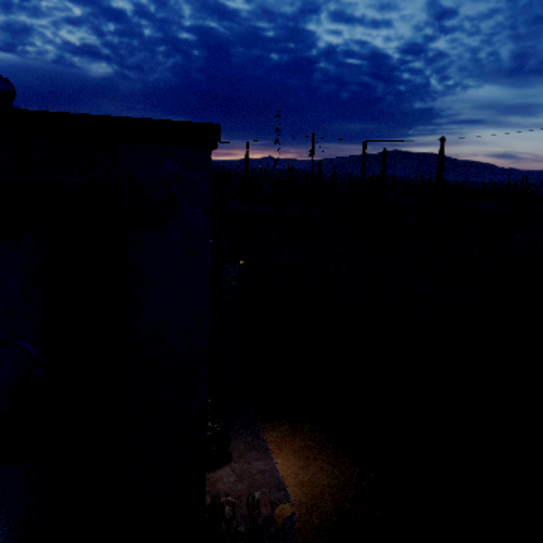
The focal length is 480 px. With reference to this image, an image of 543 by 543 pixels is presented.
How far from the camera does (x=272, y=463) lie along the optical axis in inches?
313

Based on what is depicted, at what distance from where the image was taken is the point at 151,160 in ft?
16.3

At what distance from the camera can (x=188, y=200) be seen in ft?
16.9

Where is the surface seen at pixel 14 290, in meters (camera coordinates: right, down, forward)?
(-1.94, 0.11, 3.76)

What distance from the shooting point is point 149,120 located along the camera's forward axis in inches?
190

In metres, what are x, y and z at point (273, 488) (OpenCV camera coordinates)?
(0.04, 3.13, 7.31)

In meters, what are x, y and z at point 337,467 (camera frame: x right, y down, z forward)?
(1.07, 3.07, 7.86)

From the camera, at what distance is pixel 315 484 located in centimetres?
743

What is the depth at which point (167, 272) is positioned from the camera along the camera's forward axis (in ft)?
17.2

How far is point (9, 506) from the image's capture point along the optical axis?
3800 mm

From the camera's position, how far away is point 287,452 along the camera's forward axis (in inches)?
326

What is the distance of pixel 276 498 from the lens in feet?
23.2
